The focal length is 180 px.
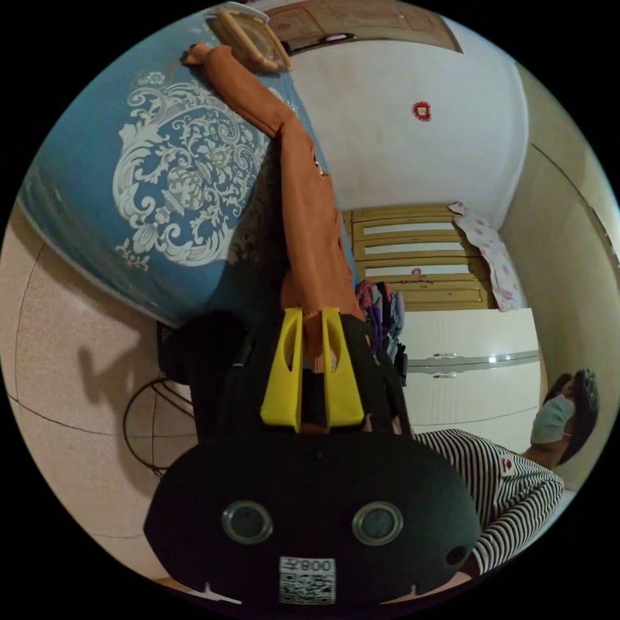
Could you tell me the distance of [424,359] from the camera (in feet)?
7.282

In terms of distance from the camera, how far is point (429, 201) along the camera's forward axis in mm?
3133

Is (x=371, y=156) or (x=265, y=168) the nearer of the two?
(x=265, y=168)

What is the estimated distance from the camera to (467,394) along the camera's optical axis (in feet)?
5.993

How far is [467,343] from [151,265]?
10.583ft

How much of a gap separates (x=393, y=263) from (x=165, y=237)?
132.45 inches

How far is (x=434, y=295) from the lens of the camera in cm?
254.6

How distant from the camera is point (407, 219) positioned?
3.250 meters

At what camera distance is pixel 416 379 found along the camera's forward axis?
7.092 feet

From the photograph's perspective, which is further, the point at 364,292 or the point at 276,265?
the point at 364,292

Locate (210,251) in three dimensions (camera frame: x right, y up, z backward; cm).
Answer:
(-24.4, 15.3, -38.6)

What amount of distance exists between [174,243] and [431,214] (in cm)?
449.9

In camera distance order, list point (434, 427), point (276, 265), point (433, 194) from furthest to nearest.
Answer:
1. point (433, 194)
2. point (434, 427)
3. point (276, 265)

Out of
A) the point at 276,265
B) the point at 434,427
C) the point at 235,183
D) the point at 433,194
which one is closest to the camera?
the point at 235,183

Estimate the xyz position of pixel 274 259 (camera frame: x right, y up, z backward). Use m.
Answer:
(-0.132, 0.194, -0.618)

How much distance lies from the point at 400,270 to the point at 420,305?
757mm

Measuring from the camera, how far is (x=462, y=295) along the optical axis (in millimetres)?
2398

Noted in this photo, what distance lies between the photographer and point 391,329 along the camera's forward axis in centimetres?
202.1

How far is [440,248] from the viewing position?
281.4 centimetres

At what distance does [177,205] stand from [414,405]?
281.6 centimetres

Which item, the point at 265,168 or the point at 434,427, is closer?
the point at 265,168

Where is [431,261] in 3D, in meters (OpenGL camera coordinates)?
(2.144, 0.969, -2.800)

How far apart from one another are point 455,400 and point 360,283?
2087 mm
